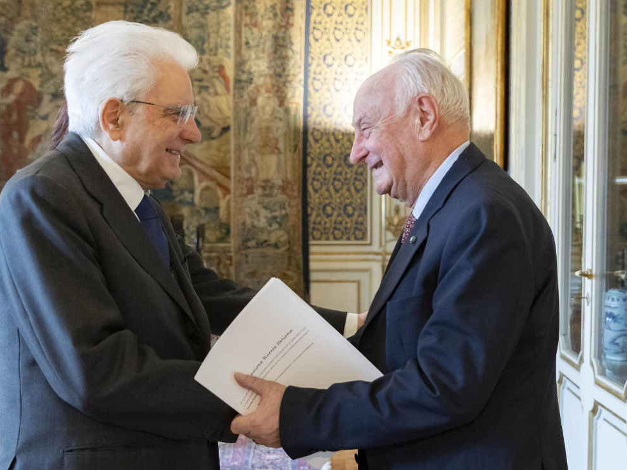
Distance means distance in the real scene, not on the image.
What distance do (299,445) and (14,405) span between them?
2.09 feet

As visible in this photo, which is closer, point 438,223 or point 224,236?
point 438,223

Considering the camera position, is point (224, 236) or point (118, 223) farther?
point (224, 236)

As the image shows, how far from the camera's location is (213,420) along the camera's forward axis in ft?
4.99

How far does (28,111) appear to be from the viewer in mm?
7114

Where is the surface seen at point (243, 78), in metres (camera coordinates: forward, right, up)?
(7.18, -0.75, 1.68)

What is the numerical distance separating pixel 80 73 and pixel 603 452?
2733 mm

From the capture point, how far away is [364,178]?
23.9 ft

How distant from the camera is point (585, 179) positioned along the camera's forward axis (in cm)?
321

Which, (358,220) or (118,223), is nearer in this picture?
(118,223)

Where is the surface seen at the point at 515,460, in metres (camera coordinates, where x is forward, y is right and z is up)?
(1.44, 0.43, -0.48)

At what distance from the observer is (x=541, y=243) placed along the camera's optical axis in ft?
4.82

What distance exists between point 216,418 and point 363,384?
348mm

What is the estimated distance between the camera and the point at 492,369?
4.48ft

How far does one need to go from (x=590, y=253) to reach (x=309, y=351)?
2030mm

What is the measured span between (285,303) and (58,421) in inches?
21.9

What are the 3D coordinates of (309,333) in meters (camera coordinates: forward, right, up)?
(1.57, -0.01, -0.23)

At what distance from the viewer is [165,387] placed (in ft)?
4.77

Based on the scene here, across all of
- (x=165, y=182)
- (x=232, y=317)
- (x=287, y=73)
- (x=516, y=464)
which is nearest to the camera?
(x=516, y=464)

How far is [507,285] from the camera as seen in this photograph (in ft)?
4.47

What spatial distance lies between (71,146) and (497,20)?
347 centimetres

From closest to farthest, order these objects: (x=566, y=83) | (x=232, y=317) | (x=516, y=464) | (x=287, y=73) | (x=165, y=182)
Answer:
(x=516, y=464) → (x=165, y=182) → (x=232, y=317) → (x=566, y=83) → (x=287, y=73)

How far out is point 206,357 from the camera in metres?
1.50
